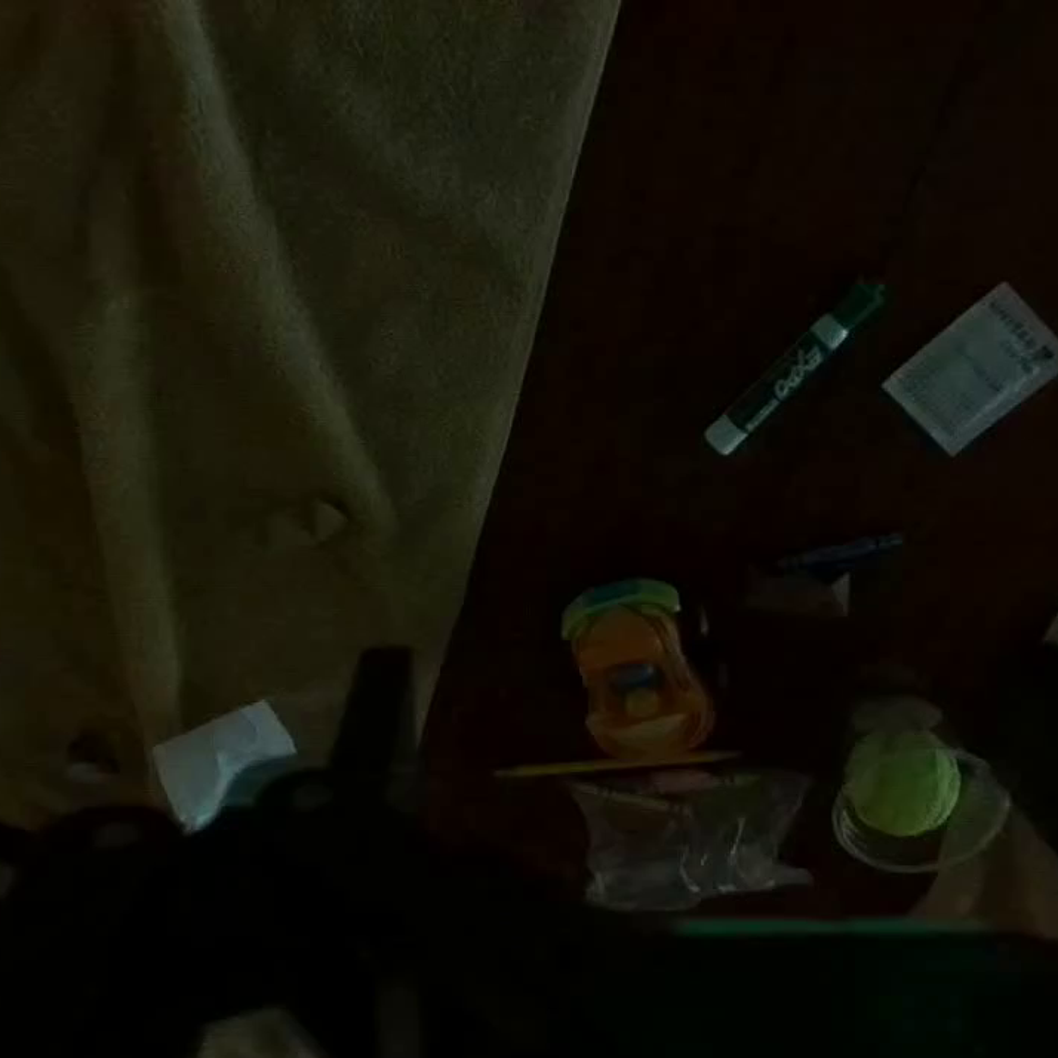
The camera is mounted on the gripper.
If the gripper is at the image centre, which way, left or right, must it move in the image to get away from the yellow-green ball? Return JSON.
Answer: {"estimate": "left"}
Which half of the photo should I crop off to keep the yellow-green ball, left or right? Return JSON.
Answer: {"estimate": "left"}
